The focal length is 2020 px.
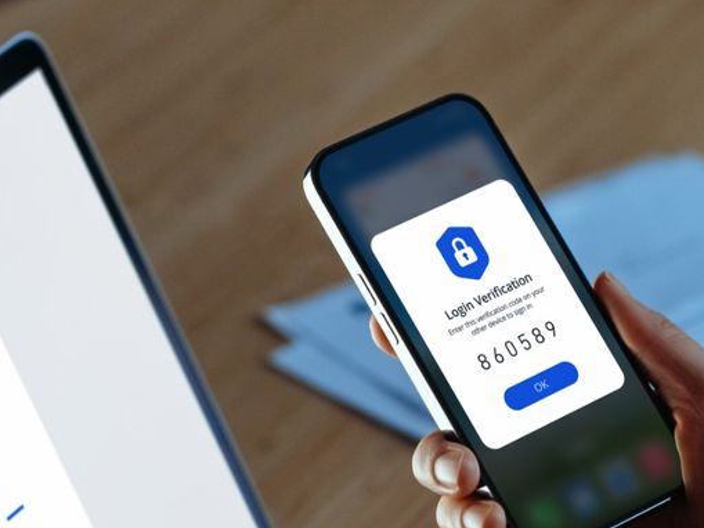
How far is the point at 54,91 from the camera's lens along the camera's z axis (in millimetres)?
984

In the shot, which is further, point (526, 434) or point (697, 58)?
point (697, 58)

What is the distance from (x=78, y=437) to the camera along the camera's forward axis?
948 millimetres

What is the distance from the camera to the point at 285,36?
4.96 feet

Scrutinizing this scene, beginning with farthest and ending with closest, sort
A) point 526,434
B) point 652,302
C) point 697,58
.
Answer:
point 697,58, point 652,302, point 526,434

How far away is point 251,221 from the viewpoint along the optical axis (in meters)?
1.33

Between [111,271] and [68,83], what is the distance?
0.50 metres

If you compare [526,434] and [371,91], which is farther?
[371,91]

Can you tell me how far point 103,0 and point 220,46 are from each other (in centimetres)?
12

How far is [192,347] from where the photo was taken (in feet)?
4.04

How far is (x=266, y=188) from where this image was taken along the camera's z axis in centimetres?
136

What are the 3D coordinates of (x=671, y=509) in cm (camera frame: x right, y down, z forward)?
(15, 12, 97)

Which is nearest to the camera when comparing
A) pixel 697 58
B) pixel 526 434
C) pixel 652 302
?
pixel 526 434

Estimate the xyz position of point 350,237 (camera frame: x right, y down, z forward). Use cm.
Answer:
(0, -1, 96)

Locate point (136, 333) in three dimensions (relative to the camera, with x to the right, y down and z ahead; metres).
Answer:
(-0.11, 0.03, 1.00)

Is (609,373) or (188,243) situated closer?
(609,373)

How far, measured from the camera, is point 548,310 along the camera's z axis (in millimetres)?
969

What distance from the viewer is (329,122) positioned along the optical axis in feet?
4.63

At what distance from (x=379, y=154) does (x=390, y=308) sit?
0.28ft

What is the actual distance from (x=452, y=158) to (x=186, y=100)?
49cm

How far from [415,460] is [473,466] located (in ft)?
0.10

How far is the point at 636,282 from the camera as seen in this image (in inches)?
49.4

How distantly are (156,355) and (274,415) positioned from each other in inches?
7.4
